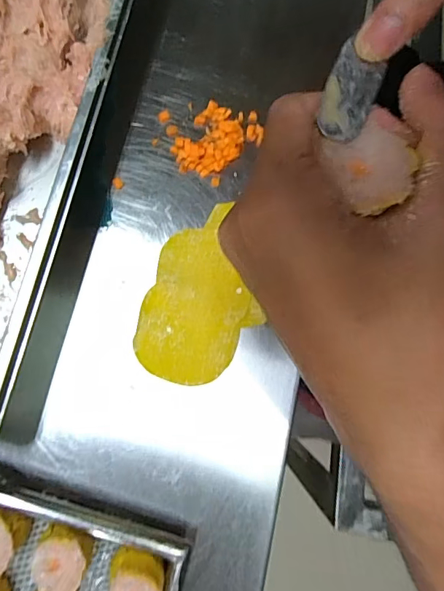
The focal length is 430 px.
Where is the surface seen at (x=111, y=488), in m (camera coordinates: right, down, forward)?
(-0.083, 0.133, 0.331)

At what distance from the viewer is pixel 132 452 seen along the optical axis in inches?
13.34

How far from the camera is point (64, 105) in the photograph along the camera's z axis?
0.293m

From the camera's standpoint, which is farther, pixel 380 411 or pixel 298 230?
pixel 380 411

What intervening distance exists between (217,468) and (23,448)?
142 millimetres

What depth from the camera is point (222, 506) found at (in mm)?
340

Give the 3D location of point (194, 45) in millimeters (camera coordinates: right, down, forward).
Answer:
(-24, -227, 349)

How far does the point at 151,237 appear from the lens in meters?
0.343

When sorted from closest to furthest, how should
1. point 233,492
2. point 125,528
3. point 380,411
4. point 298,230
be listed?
point 298,230, point 380,411, point 125,528, point 233,492

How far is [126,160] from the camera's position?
33.7cm

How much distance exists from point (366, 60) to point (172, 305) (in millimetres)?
217

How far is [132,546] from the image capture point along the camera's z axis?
31.2 cm

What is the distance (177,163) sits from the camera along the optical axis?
1.111 ft

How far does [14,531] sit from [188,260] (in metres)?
0.212

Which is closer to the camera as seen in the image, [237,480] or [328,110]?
[328,110]

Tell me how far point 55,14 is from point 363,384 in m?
0.334

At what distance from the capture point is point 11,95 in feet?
0.914

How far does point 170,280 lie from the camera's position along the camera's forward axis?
1.087ft

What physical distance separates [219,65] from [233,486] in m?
0.336

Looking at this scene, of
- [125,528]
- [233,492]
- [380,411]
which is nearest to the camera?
[380,411]

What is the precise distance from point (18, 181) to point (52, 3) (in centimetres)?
14.6

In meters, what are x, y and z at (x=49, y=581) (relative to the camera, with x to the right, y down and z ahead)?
(-0.110, 0.171, 0.290)

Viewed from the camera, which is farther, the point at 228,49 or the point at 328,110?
the point at 228,49
